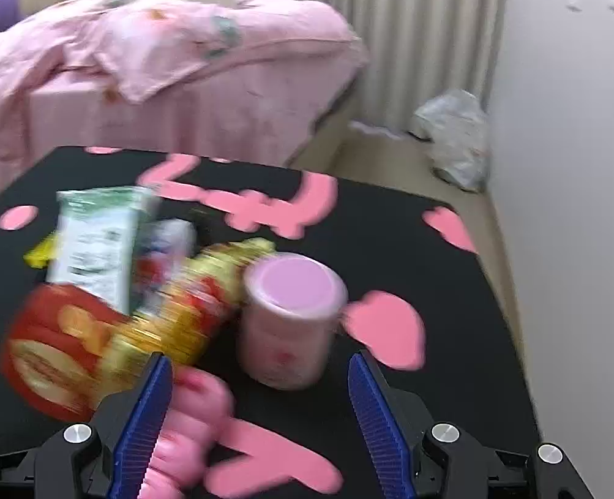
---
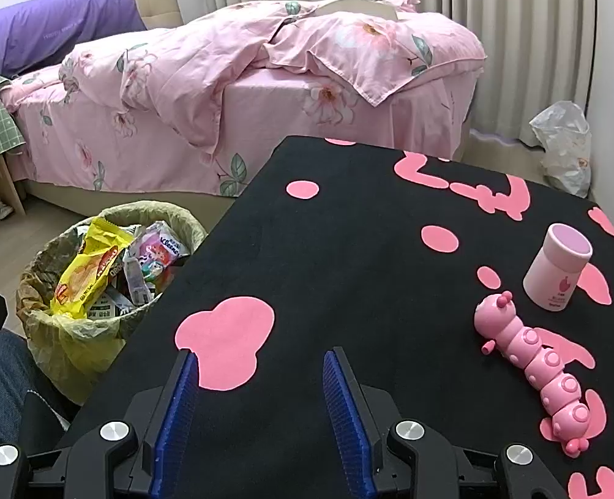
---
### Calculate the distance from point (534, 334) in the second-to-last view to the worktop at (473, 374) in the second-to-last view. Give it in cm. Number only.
77.0

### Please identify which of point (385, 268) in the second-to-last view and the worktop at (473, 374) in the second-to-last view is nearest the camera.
worktop at (473, 374) in the second-to-last view

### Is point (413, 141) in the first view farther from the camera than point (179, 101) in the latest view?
yes

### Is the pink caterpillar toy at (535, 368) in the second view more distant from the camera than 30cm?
no

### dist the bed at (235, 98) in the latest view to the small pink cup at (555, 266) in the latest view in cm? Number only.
64.1

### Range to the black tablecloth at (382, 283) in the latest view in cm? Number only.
31.9

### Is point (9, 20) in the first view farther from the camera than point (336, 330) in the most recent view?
yes

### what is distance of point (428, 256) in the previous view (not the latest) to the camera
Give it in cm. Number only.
35.7

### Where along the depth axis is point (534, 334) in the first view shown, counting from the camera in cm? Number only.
84.4

